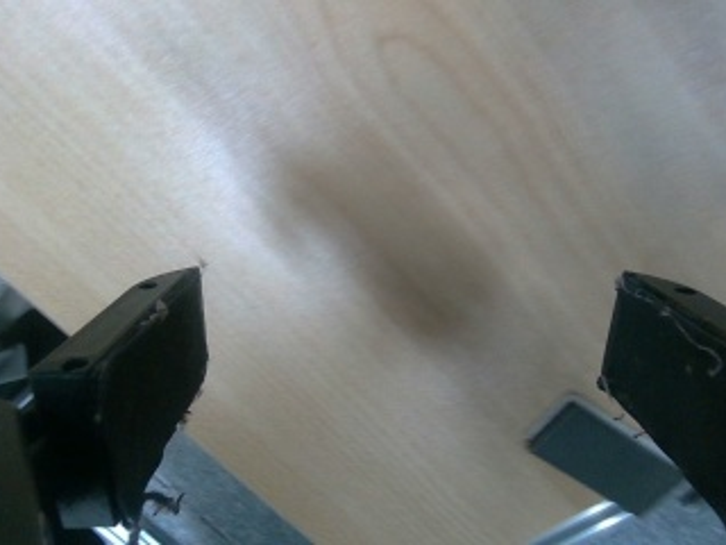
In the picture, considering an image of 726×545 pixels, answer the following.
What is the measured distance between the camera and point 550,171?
4.82 inches

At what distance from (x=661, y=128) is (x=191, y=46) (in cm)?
11.4

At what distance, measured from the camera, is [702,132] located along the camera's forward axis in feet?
0.38

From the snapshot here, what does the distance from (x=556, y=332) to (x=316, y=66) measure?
0.311 ft

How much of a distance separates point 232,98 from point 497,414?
11.6 centimetres

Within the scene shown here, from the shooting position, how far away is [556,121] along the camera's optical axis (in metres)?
0.12

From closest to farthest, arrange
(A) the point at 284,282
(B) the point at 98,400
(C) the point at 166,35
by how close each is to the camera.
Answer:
(B) the point at 98,400, (C) the point at 166,35, (A) the point at 284,282

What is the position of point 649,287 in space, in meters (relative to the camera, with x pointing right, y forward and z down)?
(0.049, 0.085, 0.003)

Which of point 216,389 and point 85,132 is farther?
point 216,389

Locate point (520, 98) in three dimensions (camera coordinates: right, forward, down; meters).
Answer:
(0.037, 0.117, -0.041)

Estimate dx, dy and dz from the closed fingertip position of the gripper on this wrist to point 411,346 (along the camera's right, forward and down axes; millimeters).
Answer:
(7, 30, 15)

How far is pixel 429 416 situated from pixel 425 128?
8.5 cm

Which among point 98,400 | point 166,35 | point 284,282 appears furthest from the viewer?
point 284,282

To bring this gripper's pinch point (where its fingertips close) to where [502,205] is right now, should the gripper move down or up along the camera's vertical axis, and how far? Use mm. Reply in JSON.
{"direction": "up", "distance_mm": 24}

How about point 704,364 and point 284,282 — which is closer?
point 704,364

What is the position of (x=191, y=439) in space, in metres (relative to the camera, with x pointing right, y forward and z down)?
(-0.056, 0.160, 0.055)

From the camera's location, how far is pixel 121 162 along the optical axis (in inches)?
5.09

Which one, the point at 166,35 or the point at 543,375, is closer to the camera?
the point at 166,35

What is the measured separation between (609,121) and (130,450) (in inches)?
4.73

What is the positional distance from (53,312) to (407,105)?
120 millimetres

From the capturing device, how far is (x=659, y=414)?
82 mm

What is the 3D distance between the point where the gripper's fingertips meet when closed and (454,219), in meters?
0.03

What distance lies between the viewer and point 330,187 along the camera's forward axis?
0.13 m

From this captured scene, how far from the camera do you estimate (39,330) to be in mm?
150

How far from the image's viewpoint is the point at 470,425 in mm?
151

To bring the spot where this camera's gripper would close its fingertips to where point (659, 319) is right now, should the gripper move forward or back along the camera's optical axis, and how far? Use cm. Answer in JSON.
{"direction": "back", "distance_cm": 3.1}

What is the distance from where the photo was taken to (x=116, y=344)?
0.07 metres
